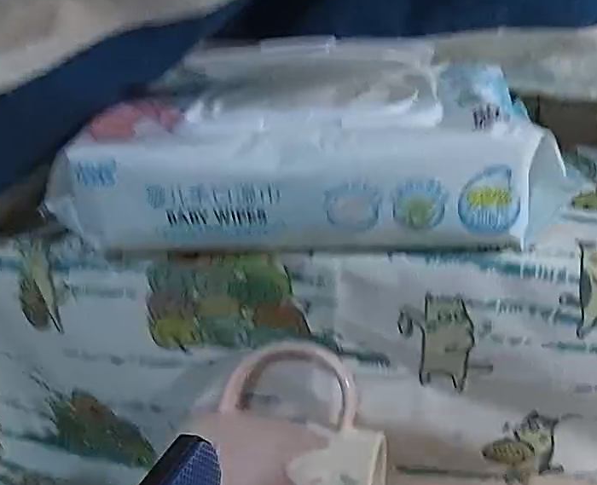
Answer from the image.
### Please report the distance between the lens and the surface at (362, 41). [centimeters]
24.5 cm

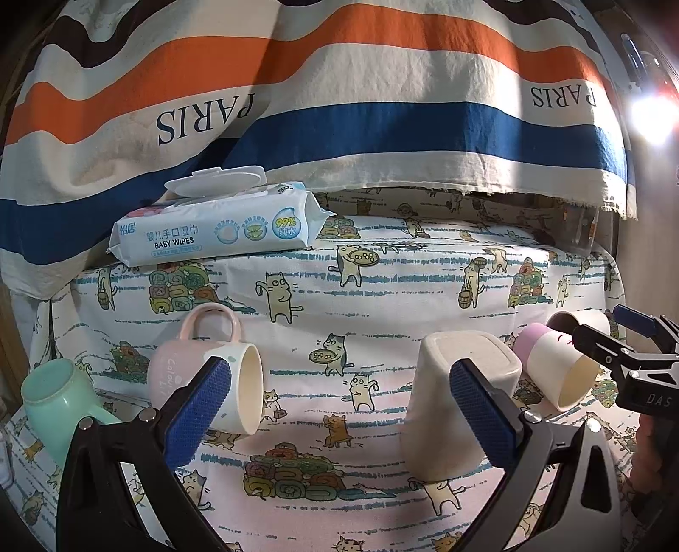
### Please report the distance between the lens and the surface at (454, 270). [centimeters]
24.6 cm

